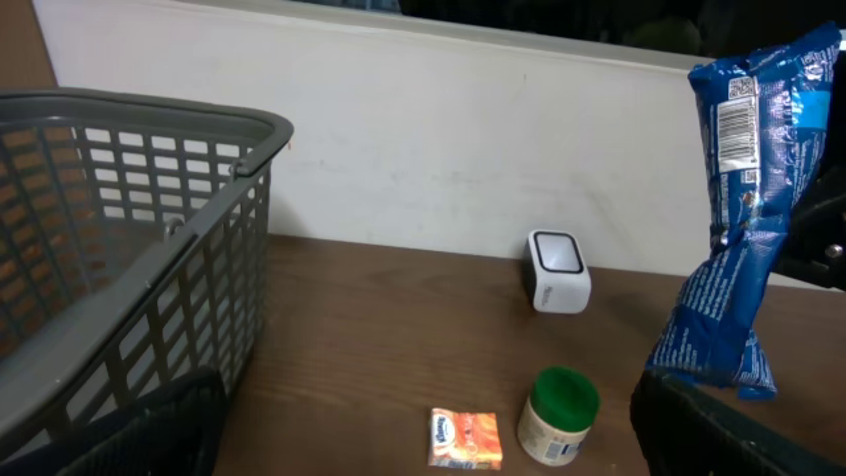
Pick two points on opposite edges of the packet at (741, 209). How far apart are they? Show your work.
Actual span ≈ 17.5 cm
Edge pixels: (714, 384), (766, 49)
Apparent span = √((766 - 714)² + (384 - 49)²) = 339 px
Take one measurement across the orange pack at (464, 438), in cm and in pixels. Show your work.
Actual span ≈ 7.0 cm
Edge pixels: (432, 438), (499, 440)
Apparent span = √((499 - 432)² + (440 - 438)²) = 67 px
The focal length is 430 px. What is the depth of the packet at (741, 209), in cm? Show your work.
Depth = focal length · actual span / apparent span = 430 · 17.5 / 339 = 22.2 cm
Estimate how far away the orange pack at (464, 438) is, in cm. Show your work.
Depth = focal length · actual span / apparent span = 430 · 7.0 / 67 = 44.9 cm
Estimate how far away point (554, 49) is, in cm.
62.9
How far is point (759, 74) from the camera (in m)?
0.216
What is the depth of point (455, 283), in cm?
70.6
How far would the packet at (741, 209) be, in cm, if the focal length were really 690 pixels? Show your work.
Depth = focal length · actual span / apparent span = 690 · 17.5 / 339 = 35.6 cm
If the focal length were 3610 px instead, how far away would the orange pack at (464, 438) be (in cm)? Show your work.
Depth = focal length · actual span / apparent span = 3610 · 7.0 / 67 = 377.2 cm
